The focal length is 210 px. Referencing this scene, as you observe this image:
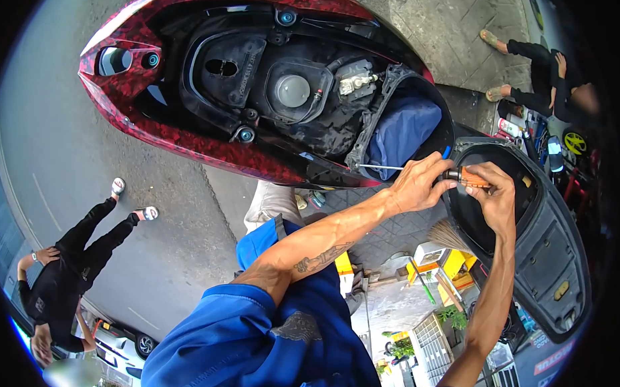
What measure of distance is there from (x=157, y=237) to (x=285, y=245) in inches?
74.52

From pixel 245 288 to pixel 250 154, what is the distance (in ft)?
0.664

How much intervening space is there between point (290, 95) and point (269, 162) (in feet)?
0.393

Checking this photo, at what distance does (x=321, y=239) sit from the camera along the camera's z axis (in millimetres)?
323

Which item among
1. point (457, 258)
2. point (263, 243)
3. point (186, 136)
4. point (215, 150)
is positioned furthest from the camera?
point (457, 258)

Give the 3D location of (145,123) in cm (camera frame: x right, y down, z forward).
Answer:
(-21.9, -9.2, 19.8)

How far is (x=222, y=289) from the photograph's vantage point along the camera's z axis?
0.238 meters

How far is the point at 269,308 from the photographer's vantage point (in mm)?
223

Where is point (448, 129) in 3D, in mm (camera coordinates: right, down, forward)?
(471, -212, 557)

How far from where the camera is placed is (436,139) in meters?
0.608

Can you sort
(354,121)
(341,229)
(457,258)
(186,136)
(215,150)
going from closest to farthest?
(186,136) < (215,150) < (341,229) < (354,121) < (457,258)

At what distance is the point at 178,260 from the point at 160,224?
50.6cm

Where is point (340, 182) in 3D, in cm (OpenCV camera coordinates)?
(6.9, -2.5, 46.9)

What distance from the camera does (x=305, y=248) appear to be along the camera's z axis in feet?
1.029

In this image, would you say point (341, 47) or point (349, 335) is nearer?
point (349, 335)

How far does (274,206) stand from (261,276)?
31.5cm

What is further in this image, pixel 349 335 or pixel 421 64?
pixel 421 64

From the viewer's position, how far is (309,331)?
20.3 cm

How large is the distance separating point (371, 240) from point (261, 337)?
1.660m

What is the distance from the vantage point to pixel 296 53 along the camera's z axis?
0.288 metres

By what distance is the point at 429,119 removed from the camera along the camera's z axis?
500mm

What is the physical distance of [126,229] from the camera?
1.139 m
